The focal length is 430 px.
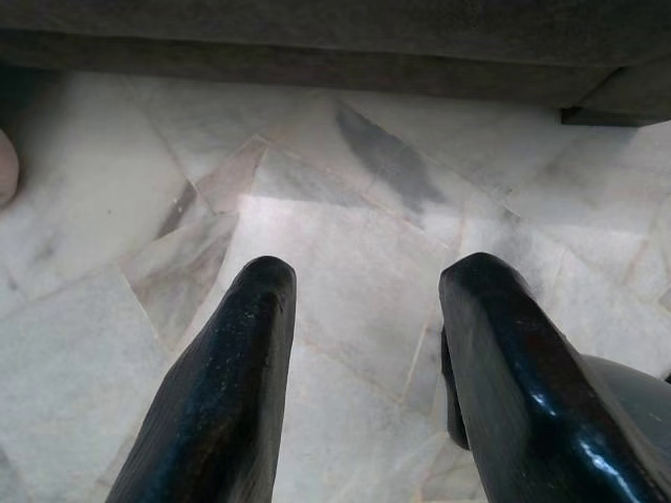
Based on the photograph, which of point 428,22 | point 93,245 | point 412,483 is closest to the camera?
point 428,22

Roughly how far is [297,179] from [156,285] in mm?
276

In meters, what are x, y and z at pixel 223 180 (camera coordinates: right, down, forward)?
(-0.184, -0.114, 0.684)

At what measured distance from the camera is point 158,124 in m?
0.732

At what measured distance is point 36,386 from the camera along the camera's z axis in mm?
655

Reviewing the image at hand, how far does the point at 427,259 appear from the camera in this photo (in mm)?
650

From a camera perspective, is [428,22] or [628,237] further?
[628,237]

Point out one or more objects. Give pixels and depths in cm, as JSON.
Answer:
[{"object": "marble floor", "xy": [346, 210], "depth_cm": 66.5}]

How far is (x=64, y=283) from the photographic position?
0.674 meters

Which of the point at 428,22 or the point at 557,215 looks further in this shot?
the point at 557,215

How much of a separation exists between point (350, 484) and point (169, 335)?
35.0cm

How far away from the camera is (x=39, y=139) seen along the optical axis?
782 millimetres

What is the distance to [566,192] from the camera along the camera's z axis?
648mm

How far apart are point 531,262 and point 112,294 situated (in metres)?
0.648

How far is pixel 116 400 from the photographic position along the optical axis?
2.113 ft

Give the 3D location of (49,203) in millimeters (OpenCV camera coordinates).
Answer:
(-489, -82, 718)

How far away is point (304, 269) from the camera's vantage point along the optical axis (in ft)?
2.165

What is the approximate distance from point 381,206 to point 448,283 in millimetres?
570
